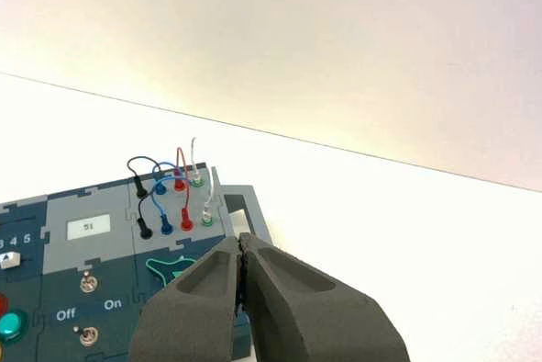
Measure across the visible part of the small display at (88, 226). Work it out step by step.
Real size: about 5.0 cm
Endpoints: (67, 231), (110, 222)
Size in the image = sqrt((110 - 67)^2 + (231 - 222)^2) = 44 px
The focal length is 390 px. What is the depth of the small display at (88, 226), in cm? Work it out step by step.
Depth = focal length * real size / size in the image = 390 * 5.0 / 44 = 44.3 cm
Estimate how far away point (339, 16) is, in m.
0.460
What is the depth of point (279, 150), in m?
0.612
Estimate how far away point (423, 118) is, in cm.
51.4
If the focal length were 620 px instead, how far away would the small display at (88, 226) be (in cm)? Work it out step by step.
Depth = focal length * real size / size in the image = 620 * 5.0 / 44 = 70.5 cm
